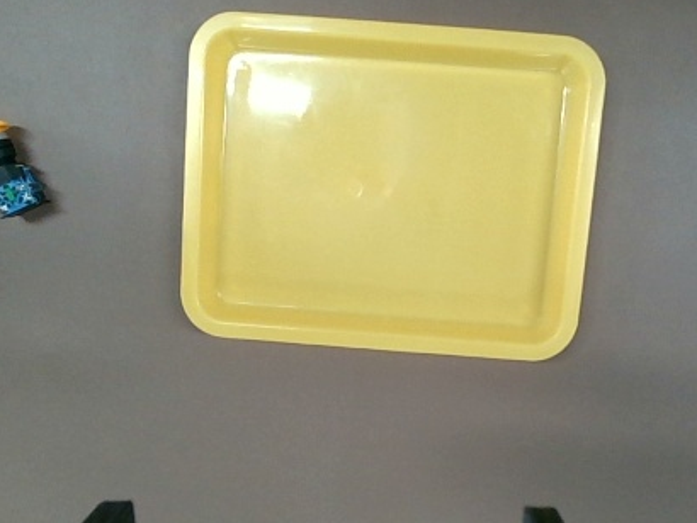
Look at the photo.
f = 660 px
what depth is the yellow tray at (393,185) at The depth is 56.5 centimeters.
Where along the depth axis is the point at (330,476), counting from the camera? The point at (330,476) sits about 59.2 centimeters away.
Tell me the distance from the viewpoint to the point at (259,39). The depth is 54.8 centimeters.
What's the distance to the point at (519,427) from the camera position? The camera is 57.6 centimeters from the point at (519,427).
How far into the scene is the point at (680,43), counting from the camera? Maybe 53.7 centimeters.
